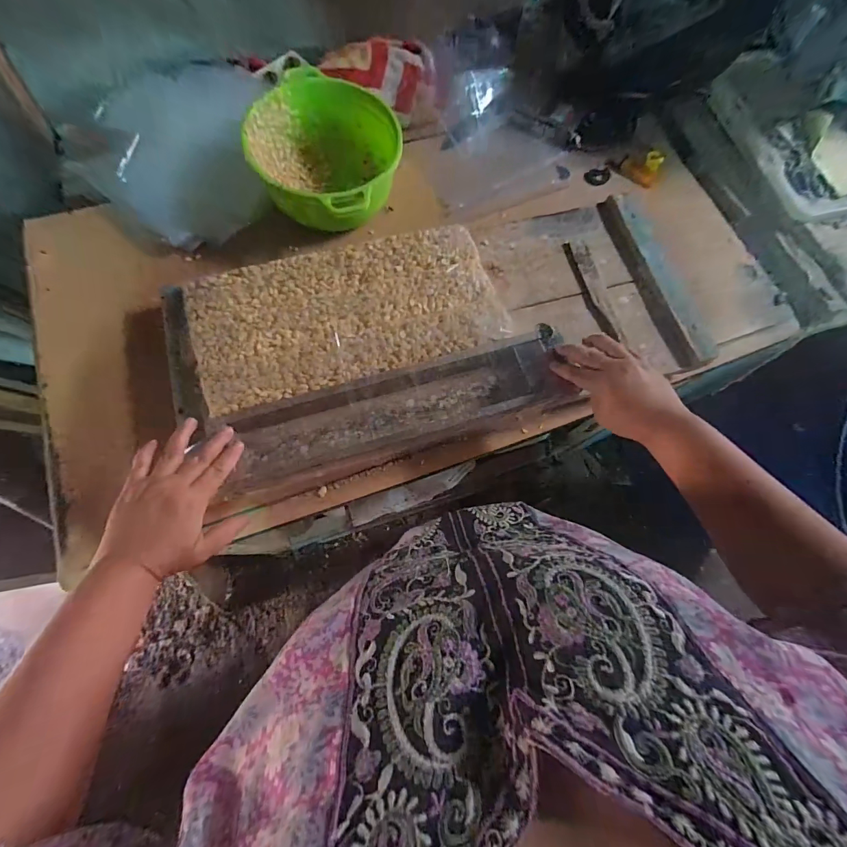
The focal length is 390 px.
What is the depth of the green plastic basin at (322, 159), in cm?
57.1
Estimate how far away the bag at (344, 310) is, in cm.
48.0
